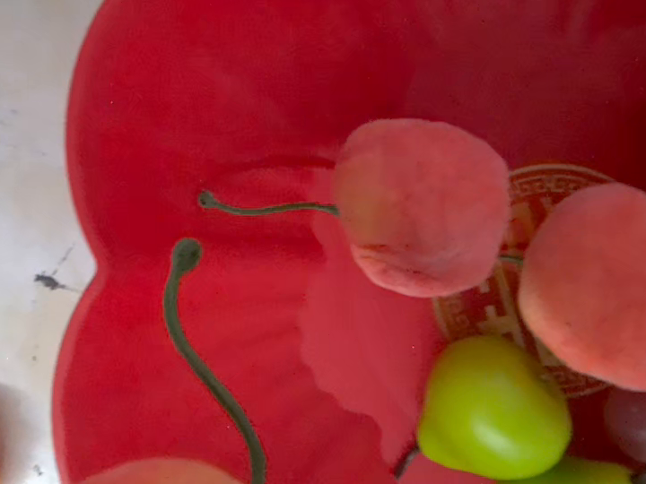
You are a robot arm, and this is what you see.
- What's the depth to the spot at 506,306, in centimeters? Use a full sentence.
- The estimated depth of the spot at 506,306 from the camera is 18.4 centimeters.
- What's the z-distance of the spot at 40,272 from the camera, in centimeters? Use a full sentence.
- The z-distance from the camera to the spot at 40,272 is 18.0 centimeters.
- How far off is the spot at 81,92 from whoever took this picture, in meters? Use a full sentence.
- The camera is separated from the spot at 81,92 by 0.127 meters.
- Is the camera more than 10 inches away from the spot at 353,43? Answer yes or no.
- no
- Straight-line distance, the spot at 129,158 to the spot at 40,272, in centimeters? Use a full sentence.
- The vector from the spot at 129,158 to the spot at 40,272 has a length of 6.7 centimeters.
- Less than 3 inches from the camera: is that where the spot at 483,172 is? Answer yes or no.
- no
